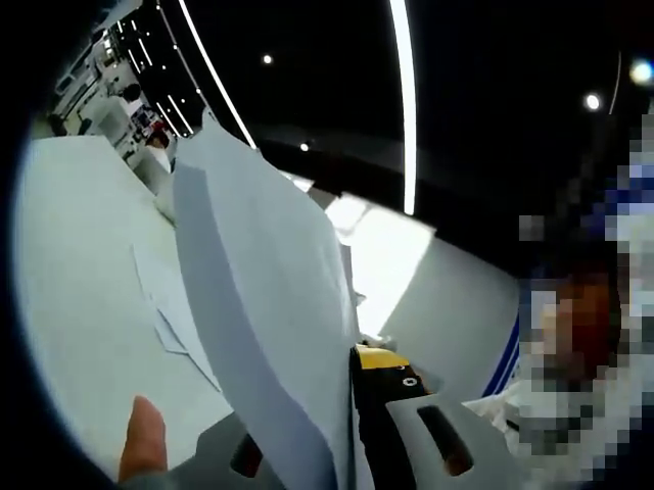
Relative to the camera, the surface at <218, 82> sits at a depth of 2.41 metres.
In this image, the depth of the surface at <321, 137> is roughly 2.98 metres.
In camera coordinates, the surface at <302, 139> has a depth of 3.24 metres.
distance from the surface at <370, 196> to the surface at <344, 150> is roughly 0.93 metres
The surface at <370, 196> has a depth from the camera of 3.55 metres.
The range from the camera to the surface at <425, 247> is 2.78 metres.
